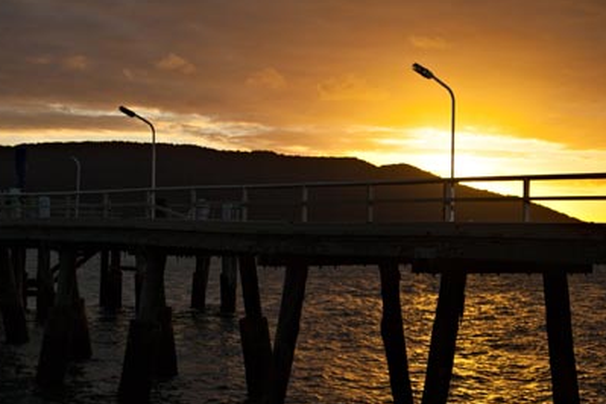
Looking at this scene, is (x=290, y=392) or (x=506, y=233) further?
(x=290, y=392)

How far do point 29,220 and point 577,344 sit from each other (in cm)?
2432

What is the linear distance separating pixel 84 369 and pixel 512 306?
49.2m

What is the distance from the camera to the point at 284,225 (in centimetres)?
1946

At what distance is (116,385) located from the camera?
2858 cm

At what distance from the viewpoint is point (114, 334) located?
137 ft

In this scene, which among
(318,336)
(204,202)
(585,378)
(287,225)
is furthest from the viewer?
(318,336)

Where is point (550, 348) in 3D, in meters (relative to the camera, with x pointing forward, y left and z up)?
(18.07, -4.26, -2.52)

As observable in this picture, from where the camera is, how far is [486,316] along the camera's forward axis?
62.6 meters

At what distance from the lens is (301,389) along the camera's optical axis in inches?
1127

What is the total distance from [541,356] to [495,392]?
38.3 ft

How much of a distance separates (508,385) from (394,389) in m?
9.55

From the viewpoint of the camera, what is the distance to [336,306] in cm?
6567

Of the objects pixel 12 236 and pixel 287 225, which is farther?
pixel 12 236

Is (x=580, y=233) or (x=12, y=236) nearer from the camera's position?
(x=580, y=233)

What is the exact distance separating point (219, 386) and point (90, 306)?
100ft

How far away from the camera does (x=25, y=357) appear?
33.9 metres

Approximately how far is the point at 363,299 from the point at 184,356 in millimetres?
39396

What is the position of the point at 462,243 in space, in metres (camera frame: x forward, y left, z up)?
(15.79, -2.39, -0.63)

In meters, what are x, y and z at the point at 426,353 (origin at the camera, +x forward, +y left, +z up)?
(40.62, -4.74, -5.82)

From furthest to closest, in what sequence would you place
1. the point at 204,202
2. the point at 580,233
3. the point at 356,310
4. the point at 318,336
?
1. the point at 356,310
2. the point at 318,336
3. the point at 204,202
4. the point at 580,233

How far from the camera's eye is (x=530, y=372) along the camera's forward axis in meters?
34.2
